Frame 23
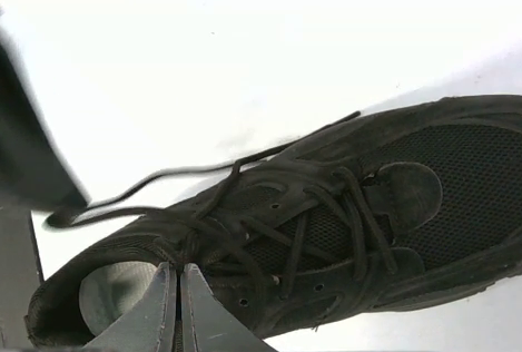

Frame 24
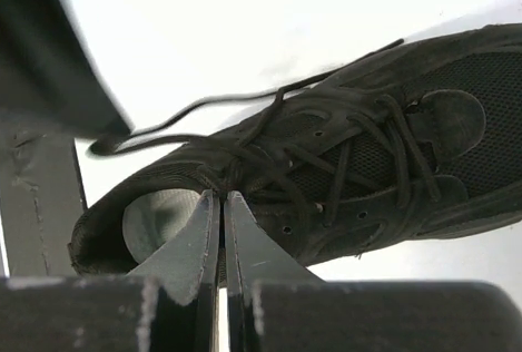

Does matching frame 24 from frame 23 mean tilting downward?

Yes.

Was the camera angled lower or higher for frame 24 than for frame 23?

Lower.

